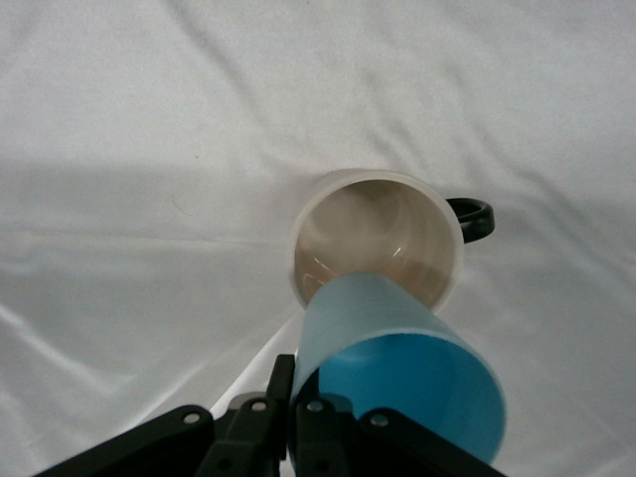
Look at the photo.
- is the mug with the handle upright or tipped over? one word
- Upright
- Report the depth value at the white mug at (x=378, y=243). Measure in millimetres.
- Around 285 mm.
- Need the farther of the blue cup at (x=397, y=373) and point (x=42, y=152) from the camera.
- Point (x=42, y=152).
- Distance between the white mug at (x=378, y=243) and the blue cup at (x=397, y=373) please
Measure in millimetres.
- Around 109 mm.
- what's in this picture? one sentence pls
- A black gripper holds a light blue cup by its wall, over the edge of a white mug with a black handle on a wrinkled white cloth.
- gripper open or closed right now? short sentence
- The gripper is closed on the wall of the blue cup.
